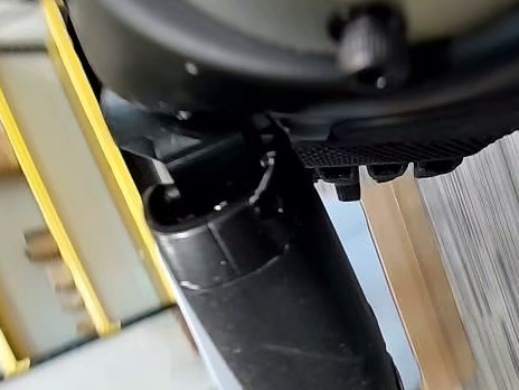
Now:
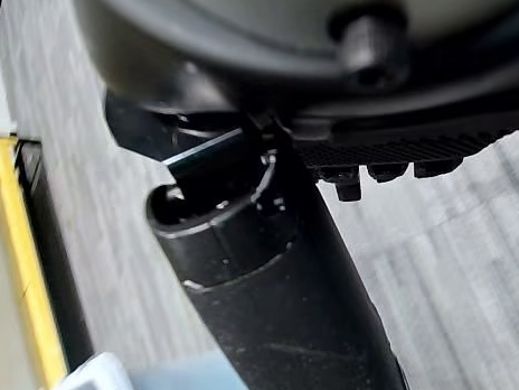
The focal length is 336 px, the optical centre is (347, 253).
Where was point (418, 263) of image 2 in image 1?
hidden
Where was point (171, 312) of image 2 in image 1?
hidden
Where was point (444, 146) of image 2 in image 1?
on the gripper
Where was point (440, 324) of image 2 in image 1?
[504, 179]
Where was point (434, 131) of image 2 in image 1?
on the gripper
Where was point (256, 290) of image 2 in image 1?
on the gripper
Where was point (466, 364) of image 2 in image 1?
out of view
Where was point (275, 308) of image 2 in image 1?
on the gripper
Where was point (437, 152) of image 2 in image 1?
on the gripper
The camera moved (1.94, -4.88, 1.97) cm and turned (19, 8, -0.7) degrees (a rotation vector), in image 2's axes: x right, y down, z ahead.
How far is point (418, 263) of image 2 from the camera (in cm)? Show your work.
Match in image 1: hidden, so can't triangulate
Estimated depth ≈ 61.2 cm
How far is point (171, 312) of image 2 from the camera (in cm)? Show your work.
Match in image 1: hidden, so can't triangulate
Estimated depth ≈ 123.8 cm
